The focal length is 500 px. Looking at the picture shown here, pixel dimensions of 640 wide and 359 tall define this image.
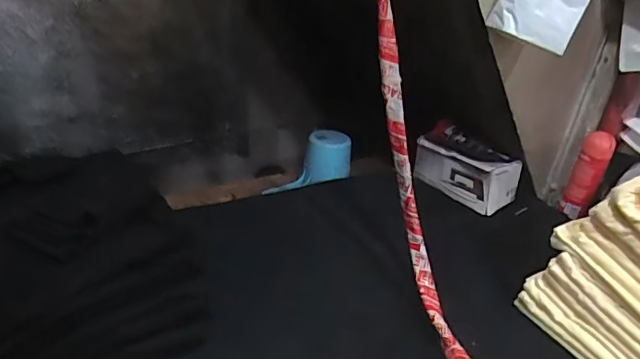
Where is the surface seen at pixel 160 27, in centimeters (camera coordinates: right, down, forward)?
(-42.1, -40.0, 131.5)

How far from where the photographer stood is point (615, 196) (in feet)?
2.439

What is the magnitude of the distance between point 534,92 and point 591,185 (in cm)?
29.6

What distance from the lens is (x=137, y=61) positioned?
134.1 cm

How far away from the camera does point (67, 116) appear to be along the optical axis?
1.297 metres

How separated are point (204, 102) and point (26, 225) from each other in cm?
94.1

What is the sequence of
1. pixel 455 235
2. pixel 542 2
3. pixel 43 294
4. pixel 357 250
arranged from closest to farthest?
pixel 43 294 < pixel 542 2 < pixel 357 250 < pixel 455 235

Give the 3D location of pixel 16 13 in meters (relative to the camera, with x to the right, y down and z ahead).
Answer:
(-0.668, -0.365, 1.100)

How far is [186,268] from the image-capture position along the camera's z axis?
2.510 ft

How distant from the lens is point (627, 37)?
951 millimetres

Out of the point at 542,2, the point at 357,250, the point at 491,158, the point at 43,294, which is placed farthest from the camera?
the point at 491,158

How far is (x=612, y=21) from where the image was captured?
0.945 metres

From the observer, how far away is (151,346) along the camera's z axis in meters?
0.755

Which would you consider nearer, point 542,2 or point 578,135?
point 542,2

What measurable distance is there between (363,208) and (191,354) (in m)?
0.596

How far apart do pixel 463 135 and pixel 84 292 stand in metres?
0.906

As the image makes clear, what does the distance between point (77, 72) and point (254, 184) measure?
534 millimetres

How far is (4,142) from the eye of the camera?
121.9cm

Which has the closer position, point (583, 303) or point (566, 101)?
point (583, 303)

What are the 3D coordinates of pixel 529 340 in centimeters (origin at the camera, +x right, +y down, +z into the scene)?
(37.8, 29.1, 90.1)

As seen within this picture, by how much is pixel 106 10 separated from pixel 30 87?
0.854ft

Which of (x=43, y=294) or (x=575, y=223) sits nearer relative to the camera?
(x=43, y=294)

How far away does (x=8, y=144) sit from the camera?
1.229 m
